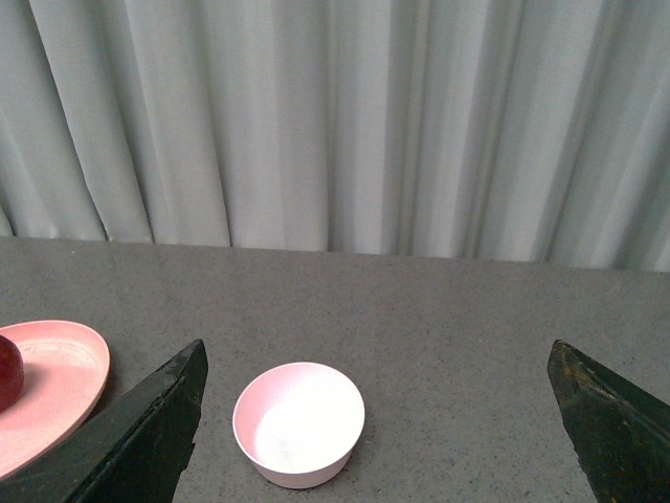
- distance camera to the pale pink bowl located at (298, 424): 43 centimeters
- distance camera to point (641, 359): 50 centimeters
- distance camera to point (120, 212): 72 centimeters
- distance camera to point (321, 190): 68 centimeters
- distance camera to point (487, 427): 42 centimeters
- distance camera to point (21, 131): 65 centimeters
